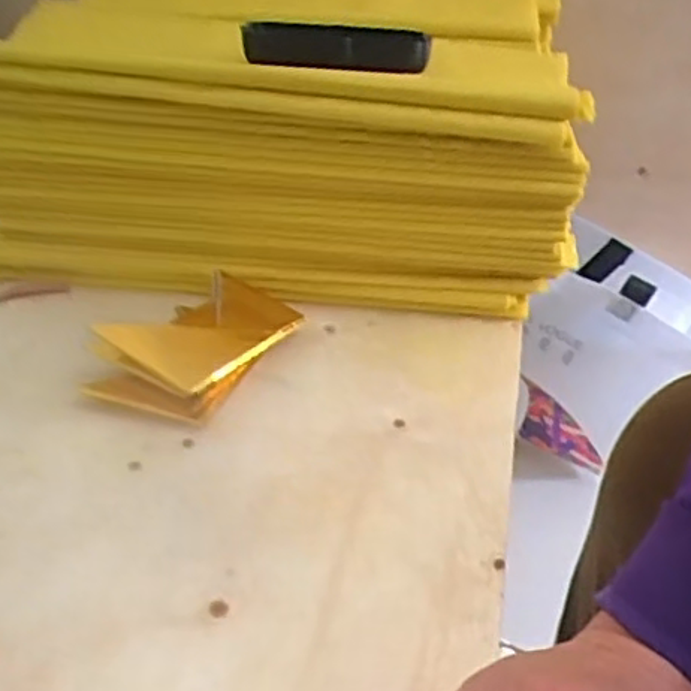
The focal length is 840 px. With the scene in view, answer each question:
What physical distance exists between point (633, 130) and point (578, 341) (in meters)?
0.24

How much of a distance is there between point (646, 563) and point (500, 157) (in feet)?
0.85

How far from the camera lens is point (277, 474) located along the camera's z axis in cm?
41.5

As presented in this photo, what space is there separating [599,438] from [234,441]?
26.04 inches

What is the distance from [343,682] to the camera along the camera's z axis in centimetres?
32.1

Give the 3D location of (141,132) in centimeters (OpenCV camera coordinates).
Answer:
(-12.3, -12.8, 51.6)

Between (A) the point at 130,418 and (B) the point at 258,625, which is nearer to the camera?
(B) the point at 258,625

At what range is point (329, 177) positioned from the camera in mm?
509

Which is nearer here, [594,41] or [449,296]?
[449,296]

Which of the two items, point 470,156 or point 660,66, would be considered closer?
point 470,156

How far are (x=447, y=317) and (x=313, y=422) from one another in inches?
5.24

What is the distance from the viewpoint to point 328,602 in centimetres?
35.4

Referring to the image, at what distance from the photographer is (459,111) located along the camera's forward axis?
476 millimetres

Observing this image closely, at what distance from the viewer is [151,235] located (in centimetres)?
54.6

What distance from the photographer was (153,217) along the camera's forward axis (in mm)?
539

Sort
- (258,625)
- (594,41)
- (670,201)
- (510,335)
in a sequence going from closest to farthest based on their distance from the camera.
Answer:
1. (258,625)
2. (510,335)
3. (594,41)
4. (670,201)

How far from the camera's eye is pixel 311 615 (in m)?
0.35

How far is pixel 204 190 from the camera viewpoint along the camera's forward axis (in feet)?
1.72

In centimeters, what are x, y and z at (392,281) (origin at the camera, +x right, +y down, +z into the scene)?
(3.0, -4.0, 53.4)

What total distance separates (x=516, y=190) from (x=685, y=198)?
0.54 m

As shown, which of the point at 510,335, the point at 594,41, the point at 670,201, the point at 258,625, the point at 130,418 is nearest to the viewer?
the point at 258,625

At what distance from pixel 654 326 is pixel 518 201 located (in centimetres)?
43.5

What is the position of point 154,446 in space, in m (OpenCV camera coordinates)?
(-0.098, 0.052, 0.436)
